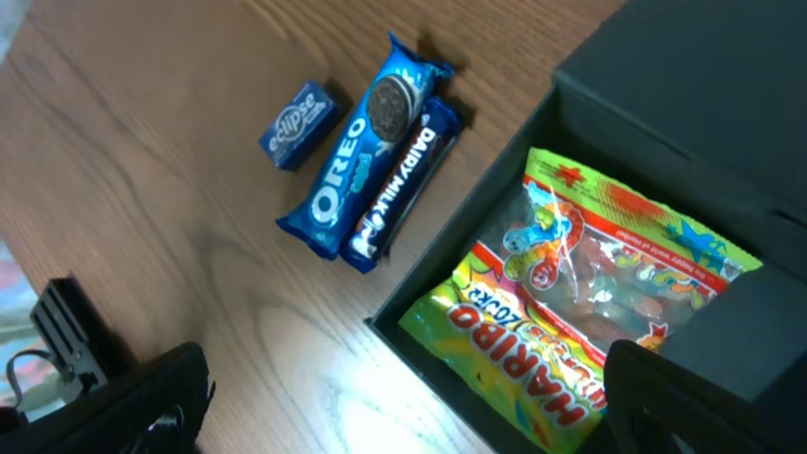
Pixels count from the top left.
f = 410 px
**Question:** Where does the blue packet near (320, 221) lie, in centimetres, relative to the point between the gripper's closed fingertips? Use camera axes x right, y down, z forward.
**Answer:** (-6.2, -3.8, 22.8)

